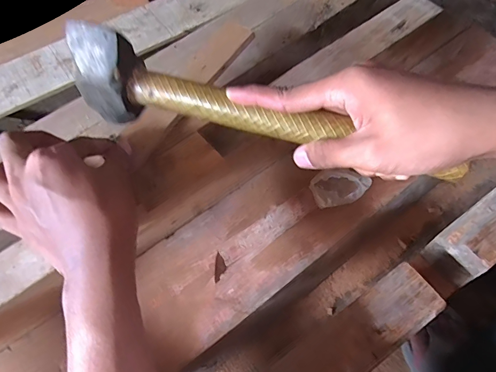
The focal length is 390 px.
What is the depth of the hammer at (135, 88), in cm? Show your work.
Edges: (64, 26), (352, 132)
Physical size across the line of sight ≈ 22.8 cm
Apparent size = √((352 − 64)² + (132 − 26)²) = 307 px
Distance from the camera = focal length × physical size / apparent size = 390 × 22.8 / 307 = 29.0 cm
